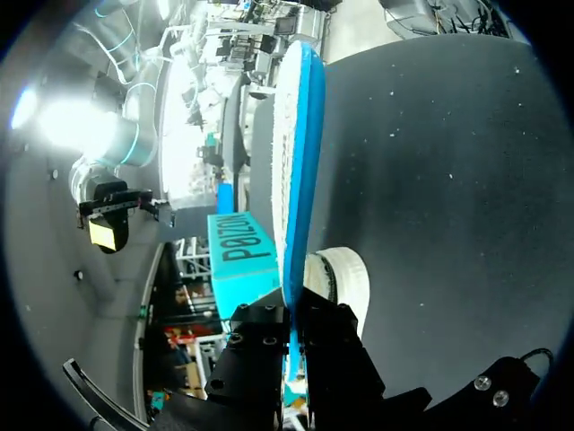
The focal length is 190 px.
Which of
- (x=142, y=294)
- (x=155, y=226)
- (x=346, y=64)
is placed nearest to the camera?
(x=346, y=64)

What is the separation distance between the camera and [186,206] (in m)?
1.606

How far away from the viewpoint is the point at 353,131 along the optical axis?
0.182 meters

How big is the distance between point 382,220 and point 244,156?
46.35 inches

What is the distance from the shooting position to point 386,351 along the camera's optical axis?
0.152 meters

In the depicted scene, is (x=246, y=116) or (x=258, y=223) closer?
(x=258, y=223)

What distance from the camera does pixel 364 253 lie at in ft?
0.617

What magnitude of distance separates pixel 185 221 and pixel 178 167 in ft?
11.610

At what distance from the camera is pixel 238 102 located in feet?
3.359

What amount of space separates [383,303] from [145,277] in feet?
14.260

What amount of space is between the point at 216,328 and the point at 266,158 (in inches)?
100.13

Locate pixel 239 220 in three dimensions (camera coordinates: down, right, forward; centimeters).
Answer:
(-0.2, -17.1, 59.7)

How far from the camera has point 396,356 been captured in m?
0.137

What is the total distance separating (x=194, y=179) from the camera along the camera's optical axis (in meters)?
4.514

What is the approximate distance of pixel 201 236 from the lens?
5.775 feet

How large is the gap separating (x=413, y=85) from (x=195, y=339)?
2.806 meters

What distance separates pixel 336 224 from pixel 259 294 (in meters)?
0.226

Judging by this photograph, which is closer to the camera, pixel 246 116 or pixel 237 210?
pixel 246 116

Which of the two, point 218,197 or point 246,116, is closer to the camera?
point 246,116

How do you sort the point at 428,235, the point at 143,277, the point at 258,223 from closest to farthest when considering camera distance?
the point at 428,235, the point at 258,223, the point at 143,277

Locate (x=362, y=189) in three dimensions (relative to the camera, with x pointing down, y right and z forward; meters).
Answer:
(-0.032, 0.072, 0.184)

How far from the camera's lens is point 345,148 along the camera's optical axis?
7.80 inches

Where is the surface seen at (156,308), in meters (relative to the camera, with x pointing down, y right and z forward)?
(1.562, -2.438, 2.470)
